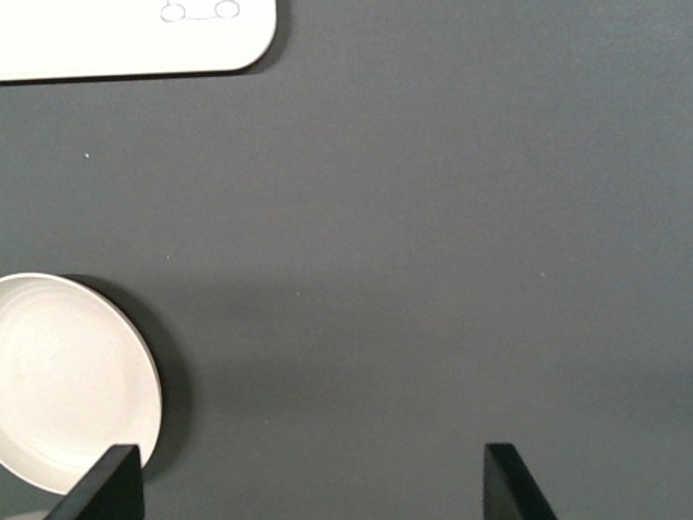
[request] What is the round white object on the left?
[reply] It is a shallow plate or dish.
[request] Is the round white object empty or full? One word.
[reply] Empty
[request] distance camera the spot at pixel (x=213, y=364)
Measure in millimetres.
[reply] 471 mm
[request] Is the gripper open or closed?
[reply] The gripper is open.
